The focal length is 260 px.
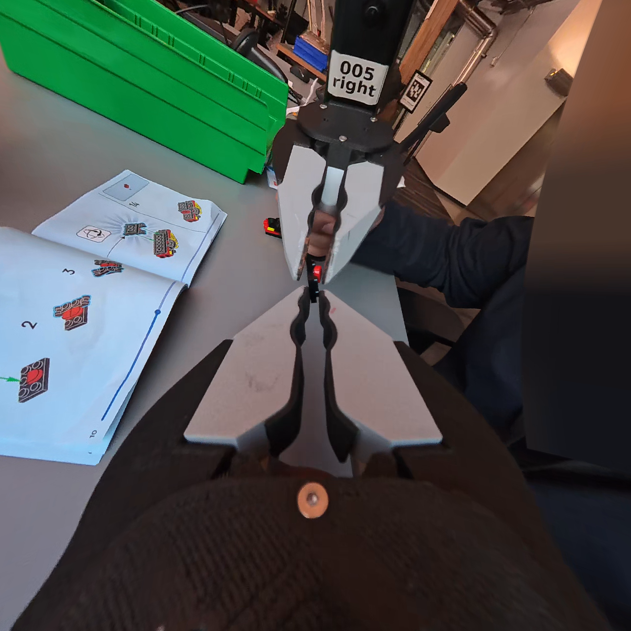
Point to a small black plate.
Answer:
[313, 293]

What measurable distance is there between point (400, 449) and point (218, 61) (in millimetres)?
588

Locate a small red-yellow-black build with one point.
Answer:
(273, 227)

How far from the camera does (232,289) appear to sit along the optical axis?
0.24m

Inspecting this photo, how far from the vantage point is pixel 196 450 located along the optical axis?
2.44 inches

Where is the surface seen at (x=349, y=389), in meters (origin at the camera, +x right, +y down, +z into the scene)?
(0.010, 0.021, 0.077)

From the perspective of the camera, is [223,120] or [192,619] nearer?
[192,619]

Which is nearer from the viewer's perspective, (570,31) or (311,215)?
(311,215)

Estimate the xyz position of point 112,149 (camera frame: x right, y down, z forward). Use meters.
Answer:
(-0.220, -0.180, 0.286)

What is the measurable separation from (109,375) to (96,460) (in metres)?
0.04

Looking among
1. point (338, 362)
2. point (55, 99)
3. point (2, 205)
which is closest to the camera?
point (338, 362)

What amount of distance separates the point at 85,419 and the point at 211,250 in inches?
6.71

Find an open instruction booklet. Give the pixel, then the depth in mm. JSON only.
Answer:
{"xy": [85, 307], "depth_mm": 150}

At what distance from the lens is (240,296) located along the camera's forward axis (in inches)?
9.28

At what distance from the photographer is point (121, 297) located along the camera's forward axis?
160mm

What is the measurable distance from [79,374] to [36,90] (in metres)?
0.37

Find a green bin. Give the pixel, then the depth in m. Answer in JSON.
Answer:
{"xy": [136, 85], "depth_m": 0.290}

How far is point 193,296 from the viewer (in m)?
0.21

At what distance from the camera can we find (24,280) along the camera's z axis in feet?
0.47

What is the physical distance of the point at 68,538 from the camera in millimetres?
108

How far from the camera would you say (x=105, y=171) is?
25.8cm
